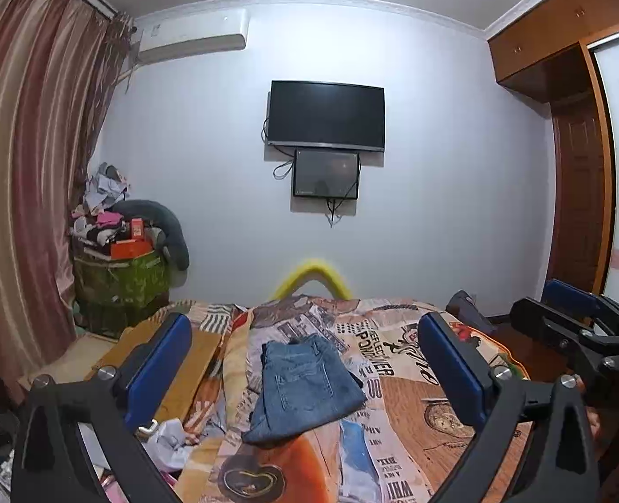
Of the printed bedspread located at (x=410, y=400) and the air conditioner located at (x=192, y=35), the more remote from the camera is the air conditioner.
Of the blue jeans located at (x=305, y=388) and the surface at (x=170, y=40), the more remote from the camera is the surface at (x=170, y=40).
Of the surface at (x=398, y=456) and the dark television located at (x=326, y=112), the more remote from the camera is the dark television located at (x=326, y=112).
Of the surface at (x=479, y=368) and the surface at (x=254, y=276), the more remote from the camera is the surface at (x=254, y=276).
The dark television located at (x=326, y=112) lies at a distance from the printed bedspread located at (x=410, y=400) of about 1.6m.
The camera's distance to the smaller screen located at (x=326, y=174) comes out to 1.6m.
